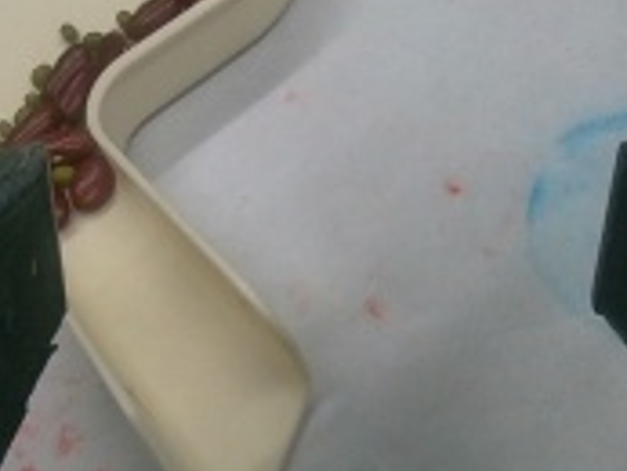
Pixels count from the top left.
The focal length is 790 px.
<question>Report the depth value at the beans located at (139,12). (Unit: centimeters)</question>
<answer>I'd estimate 18.4 cm.</answer>
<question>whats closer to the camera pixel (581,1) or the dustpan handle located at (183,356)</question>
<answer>Closer: the dustpan handle located at (183,356)</answer>
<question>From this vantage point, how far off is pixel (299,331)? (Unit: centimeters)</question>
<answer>Close to 14.3 cm.</answer>
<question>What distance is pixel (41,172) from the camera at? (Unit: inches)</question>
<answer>That's 4.0 in.</answer>
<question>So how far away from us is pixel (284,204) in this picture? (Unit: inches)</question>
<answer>Maybe 6.2 in.</answer>
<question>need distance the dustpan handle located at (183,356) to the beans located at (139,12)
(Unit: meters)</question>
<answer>Just about 0.086 m.</answer>
